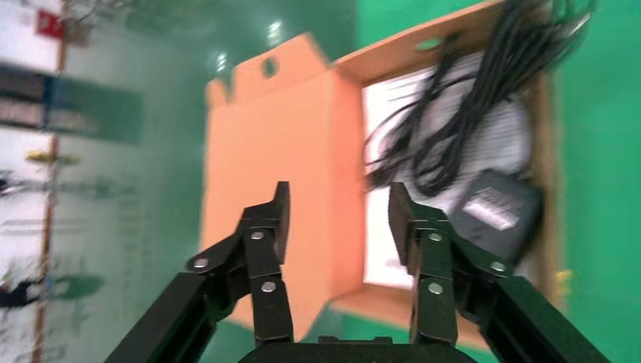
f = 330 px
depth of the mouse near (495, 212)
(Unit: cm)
Estimated at 22.9 centimetres.

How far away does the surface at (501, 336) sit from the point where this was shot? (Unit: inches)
Roughly 3.9 inches.

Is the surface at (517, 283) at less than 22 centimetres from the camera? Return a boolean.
True

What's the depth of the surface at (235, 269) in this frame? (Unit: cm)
The depth is 11.3 centimetres.

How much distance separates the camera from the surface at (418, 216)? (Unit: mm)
Roughly 132 millimetres from the viewpoint.

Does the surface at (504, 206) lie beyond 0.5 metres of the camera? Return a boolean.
False

